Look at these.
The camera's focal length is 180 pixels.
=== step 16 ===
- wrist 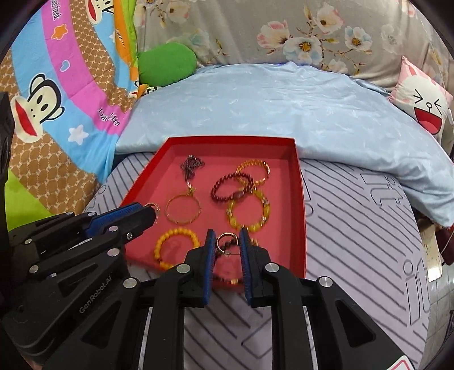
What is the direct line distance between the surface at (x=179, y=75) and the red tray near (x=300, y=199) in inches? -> 35.1 inches.
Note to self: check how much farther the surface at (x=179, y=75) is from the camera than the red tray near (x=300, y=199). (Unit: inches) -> 21.7 inches.
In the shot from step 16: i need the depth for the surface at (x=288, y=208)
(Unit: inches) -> 9.4 inches.
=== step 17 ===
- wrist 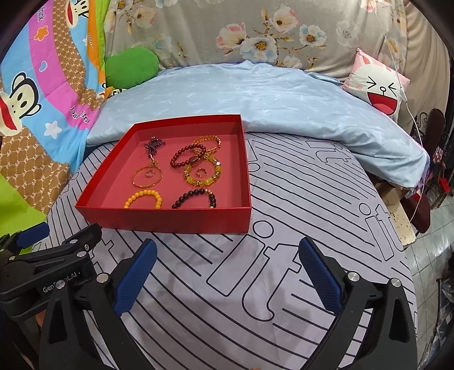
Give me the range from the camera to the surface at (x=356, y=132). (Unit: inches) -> 13.2 inches.
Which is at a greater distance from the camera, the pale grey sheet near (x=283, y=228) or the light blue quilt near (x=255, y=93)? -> The light blue quilt.
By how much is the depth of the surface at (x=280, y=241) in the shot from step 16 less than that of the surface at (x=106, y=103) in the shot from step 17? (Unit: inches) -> 13.6 inches.
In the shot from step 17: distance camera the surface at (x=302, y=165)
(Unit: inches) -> 11.4 inches.
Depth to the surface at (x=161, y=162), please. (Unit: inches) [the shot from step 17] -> 12.1 inches.
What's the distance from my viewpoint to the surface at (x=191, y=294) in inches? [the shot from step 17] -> 6.2 inches.
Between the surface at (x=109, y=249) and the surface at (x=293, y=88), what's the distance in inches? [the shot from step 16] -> 25.9 inches.
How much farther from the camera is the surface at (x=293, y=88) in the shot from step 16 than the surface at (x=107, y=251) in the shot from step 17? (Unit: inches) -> 12.9 inches.
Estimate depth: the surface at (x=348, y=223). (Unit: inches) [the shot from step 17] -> 8.0 inches.
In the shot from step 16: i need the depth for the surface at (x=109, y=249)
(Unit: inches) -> 3.0 inches.
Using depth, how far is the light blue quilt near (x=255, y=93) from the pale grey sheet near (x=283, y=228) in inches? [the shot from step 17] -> 17.3 inches.
